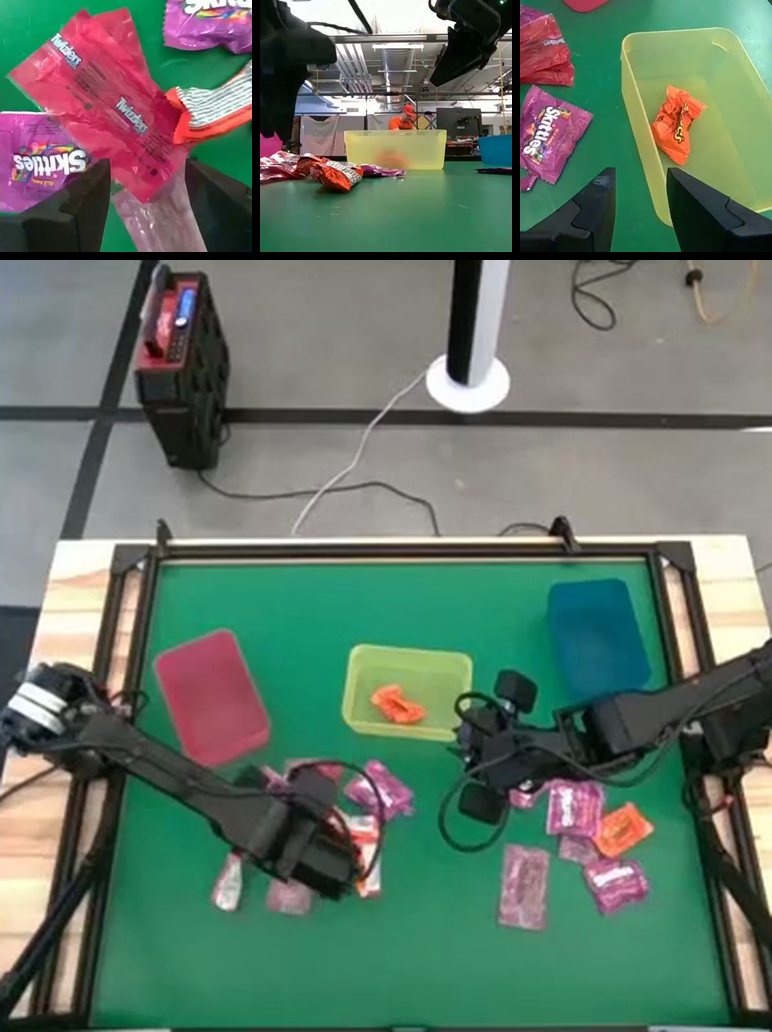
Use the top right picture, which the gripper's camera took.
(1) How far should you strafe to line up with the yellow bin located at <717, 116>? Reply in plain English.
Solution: The TCP must translate sideways to align with the yellow bin located at <717, 116>, by 9.7cm right.
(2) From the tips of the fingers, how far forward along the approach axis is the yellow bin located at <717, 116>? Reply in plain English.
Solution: In the gripper's forward direction, the gap from the tips to the yellow bin located at <717, 116> measures 18.7cm.
